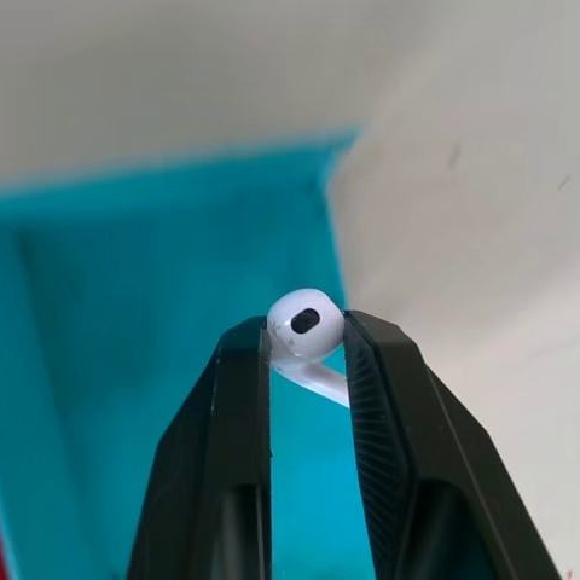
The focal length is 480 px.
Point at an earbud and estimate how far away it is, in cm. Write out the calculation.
Pixel: (306, 323)
Edges: (303, 289), (309, 389)
Size in pixels = √((309 - 303)² + (389 - 289)²) = 100 px
True size ≈ 2.1 cm
Depth = focal length · true size / size in pixels = 480 · 2.1 / 100 = 10.1 cm
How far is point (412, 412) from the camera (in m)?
0.066
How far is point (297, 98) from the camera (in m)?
0.118
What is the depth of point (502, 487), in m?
0.060
